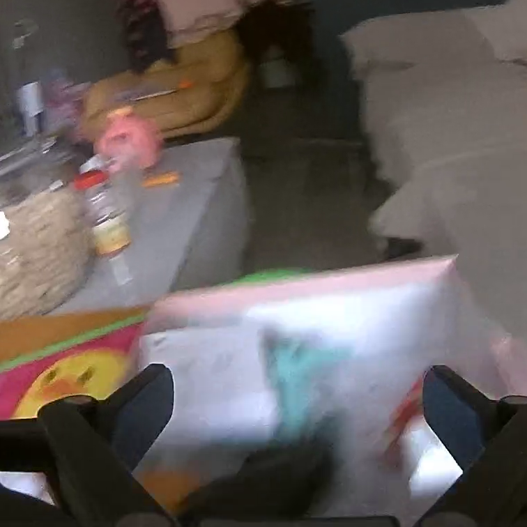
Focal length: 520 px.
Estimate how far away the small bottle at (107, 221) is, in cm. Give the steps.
Real size ≈ 15.2 cm
Edge pixels: (91, 170), (117, 253)
Size in the image = √((117 - 91)² + (253 - 170)²) = 87 px
Distance = focal length · real size / size in the image = 520 · 15.2 / 87 = 90.9 cm
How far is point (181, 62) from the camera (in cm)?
241.1
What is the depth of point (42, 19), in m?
3.24
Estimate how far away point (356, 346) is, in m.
0.31
